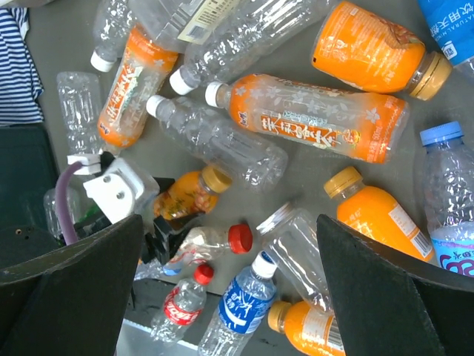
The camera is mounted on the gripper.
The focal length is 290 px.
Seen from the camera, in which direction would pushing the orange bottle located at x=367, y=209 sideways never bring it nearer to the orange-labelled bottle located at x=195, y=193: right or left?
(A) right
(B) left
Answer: A
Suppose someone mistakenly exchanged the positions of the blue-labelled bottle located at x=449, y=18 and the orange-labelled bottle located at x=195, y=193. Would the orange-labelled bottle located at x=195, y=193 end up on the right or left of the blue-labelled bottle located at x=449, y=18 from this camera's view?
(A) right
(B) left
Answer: A
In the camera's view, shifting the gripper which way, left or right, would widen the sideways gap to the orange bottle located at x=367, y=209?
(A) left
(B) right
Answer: A
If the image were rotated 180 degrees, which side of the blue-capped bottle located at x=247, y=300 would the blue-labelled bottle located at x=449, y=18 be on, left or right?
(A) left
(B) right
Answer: A
